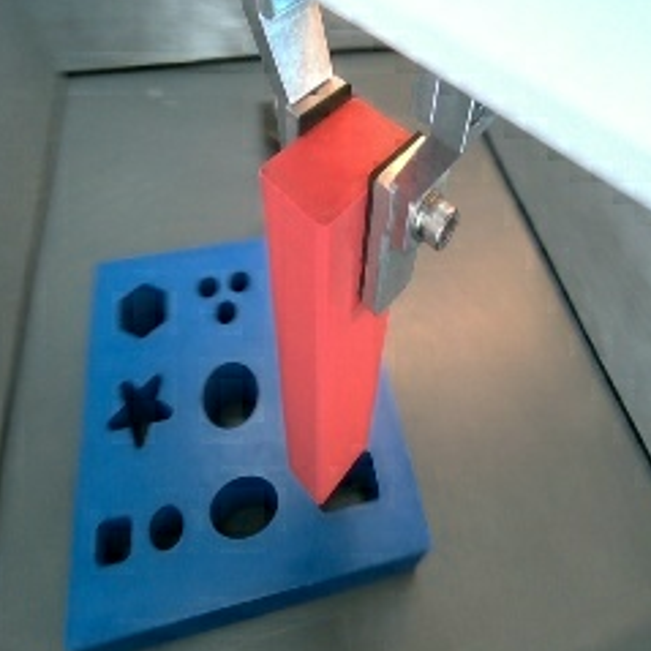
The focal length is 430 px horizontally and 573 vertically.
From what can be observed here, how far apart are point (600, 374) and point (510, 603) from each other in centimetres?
19.7

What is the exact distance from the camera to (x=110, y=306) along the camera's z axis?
345mm

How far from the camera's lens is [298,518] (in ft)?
0.92

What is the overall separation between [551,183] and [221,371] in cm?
39.5

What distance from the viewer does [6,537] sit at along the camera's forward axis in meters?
0.31

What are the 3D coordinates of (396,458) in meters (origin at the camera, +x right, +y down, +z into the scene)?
(0.051, 0.072, 0.304)

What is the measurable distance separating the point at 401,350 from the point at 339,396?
0.761ft

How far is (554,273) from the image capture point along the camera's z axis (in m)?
0.46

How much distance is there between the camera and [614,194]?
16.95 inches

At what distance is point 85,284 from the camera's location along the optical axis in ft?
1.36

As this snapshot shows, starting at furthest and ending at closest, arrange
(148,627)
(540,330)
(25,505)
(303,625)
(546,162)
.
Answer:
(546,162)
(540,330)
(25,505)
(303,625)
(148,627)

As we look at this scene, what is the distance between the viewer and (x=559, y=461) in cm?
36.3

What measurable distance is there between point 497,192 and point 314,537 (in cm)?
38.8

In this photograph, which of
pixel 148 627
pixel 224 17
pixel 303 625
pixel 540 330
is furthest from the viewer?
pixel 224 17

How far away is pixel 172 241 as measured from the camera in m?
0.45

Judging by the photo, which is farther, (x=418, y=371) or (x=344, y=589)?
(x=418, y=371)

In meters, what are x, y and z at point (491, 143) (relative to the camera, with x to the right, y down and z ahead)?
(0.213, -0.175, 0.549)

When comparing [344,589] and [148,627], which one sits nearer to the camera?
[148,627]

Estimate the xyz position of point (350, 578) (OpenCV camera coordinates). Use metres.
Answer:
(0.016, 0.127, 0.281)

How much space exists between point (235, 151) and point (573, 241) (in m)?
0.39

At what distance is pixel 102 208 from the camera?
0.46 m

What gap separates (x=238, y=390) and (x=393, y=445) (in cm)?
13.0

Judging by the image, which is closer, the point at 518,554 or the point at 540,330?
the point at 518,554
